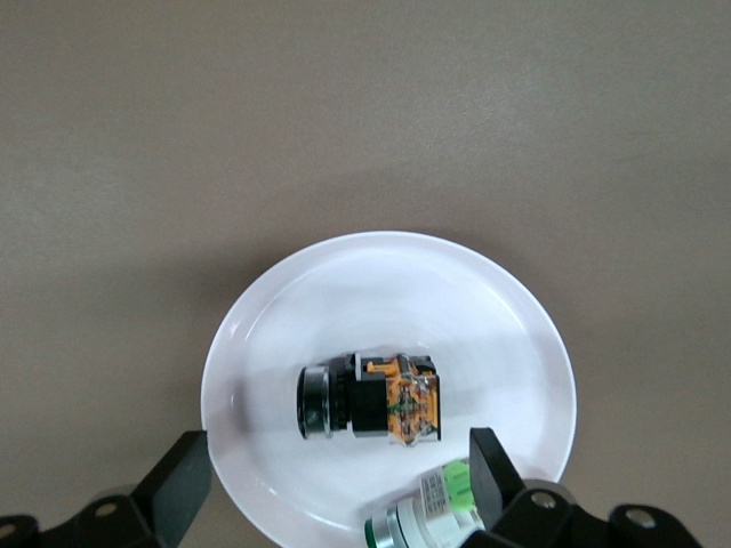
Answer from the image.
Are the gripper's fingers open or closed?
Open, spread apart
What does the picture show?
A white plate on a grey-brown surface holds a black and orange switch-like part and a white and green one, with two black gripper fingers at the bottom.
How far left/right must the TCP travel to sit in line with the plate at (390, 291)? A rough figure will do. Tell me briefly.
Estimate: 2 cm to the right.
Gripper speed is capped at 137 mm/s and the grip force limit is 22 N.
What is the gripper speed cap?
The gripper speed cap is 137 mm/s.
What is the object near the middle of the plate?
It is a black electrical part, like a push-button switch, with a clear and orange section.
